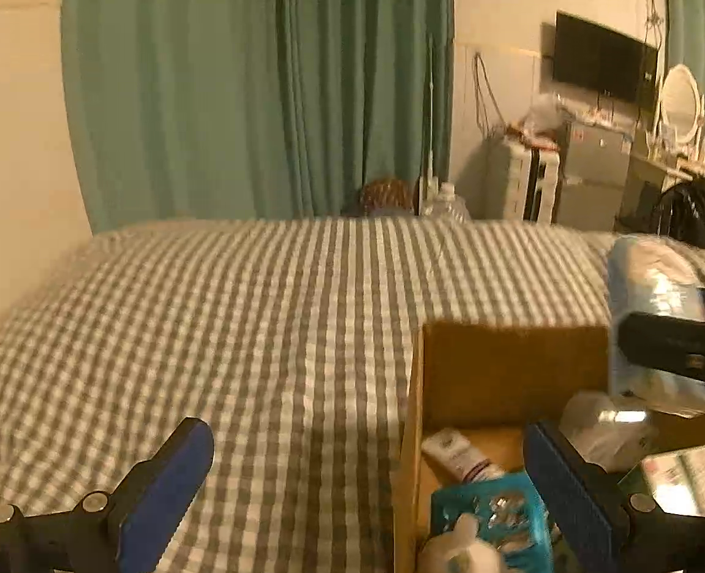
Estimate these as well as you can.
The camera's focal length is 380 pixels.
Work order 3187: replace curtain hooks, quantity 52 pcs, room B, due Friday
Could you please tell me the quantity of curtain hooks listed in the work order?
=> 52 pcs
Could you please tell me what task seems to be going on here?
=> Small household items seem to be getting put into or taken out of a box.
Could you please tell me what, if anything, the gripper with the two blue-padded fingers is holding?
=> It isn't holding anything between its fingers.
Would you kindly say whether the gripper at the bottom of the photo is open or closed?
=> The gripper at the bottom is open.
What is the depth value of the checked bed at 260,337? (Unit: mm)
=> 371
